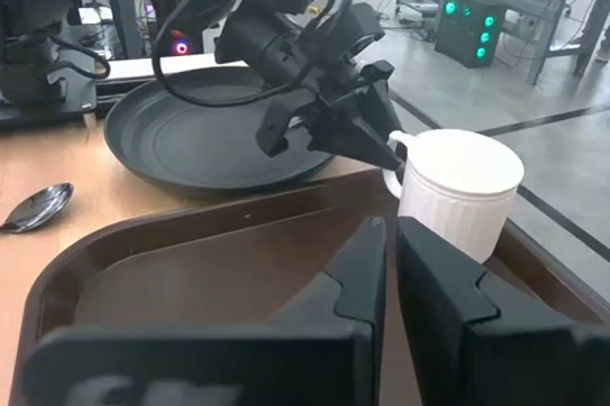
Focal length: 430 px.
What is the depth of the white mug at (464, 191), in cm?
31.1
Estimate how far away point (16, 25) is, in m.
0.410
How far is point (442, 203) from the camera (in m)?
0.303
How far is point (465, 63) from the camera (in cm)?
363.3
